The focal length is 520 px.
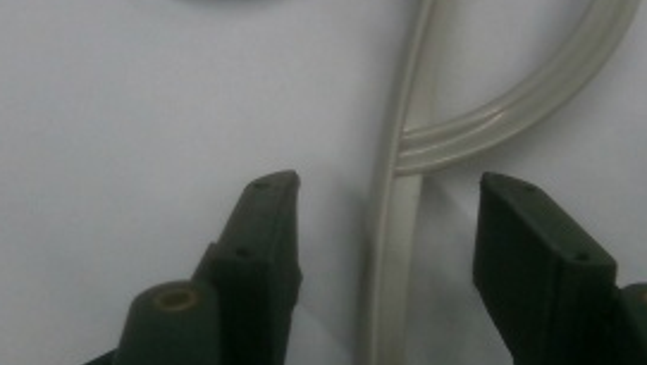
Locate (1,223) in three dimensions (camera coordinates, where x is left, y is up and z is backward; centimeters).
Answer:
(7.2, -0.9, -11.7)

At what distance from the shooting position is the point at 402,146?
10.9cm

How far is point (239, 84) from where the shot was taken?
125 mm

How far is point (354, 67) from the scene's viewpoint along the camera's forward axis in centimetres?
12.5

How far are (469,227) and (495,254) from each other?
0.03 m

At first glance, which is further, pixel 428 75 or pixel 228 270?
pixel 428 75

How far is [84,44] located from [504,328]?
0.374ft

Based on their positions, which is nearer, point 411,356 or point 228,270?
point 228,270

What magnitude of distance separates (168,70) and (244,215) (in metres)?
0.06

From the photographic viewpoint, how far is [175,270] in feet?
0.37

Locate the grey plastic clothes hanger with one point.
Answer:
[397, 249]

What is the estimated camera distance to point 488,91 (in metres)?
0.12

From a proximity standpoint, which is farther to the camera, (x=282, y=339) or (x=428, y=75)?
(x=428, y=75)

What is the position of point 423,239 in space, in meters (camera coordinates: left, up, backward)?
(-0.022, -0.013, -0.114)

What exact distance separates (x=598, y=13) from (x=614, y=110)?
24 millimetres

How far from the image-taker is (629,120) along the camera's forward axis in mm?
120

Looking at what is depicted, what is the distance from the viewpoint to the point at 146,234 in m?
0.12

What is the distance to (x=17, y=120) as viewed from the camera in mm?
123
